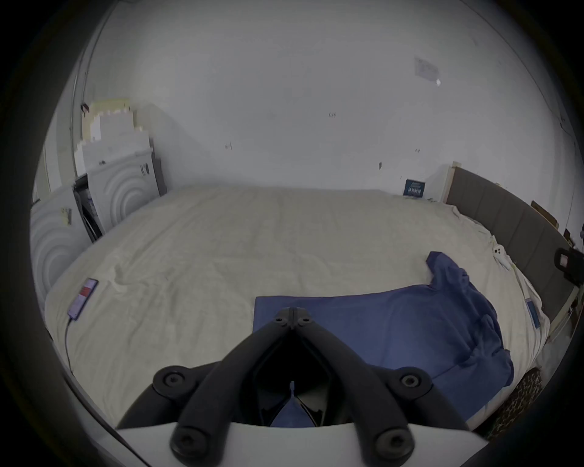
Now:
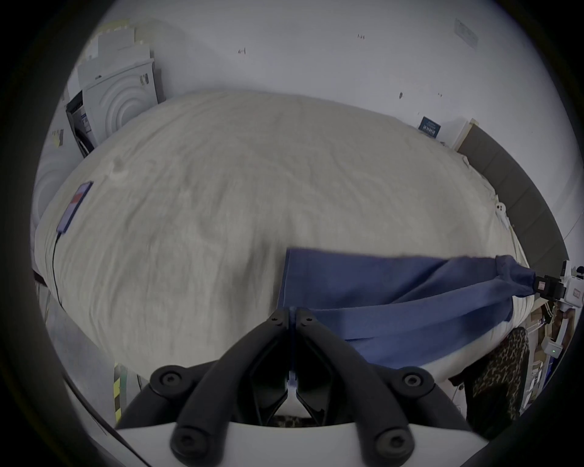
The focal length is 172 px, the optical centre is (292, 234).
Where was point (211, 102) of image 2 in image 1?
[201, 206]
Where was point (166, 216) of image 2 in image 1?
[160, 344]
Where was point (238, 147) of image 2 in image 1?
[216, 277]
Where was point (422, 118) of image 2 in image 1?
[406, 181]
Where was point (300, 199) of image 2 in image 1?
hidden
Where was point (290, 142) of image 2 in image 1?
[262, 267]
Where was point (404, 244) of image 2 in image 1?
hidden
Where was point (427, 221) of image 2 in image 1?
[400, 329]
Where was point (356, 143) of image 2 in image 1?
[330, 250]
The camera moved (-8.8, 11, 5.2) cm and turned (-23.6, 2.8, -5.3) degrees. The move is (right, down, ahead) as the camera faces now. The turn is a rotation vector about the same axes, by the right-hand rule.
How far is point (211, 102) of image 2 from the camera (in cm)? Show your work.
In image 1: (201, 206)
Lens distortion: too large to triangulate
Estimated depth ≈ 52.4 cm
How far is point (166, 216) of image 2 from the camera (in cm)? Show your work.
In image 1: (160, 344)
Lens distortion: too large to triangulate
Estimated depth ≈ 21.1 cm
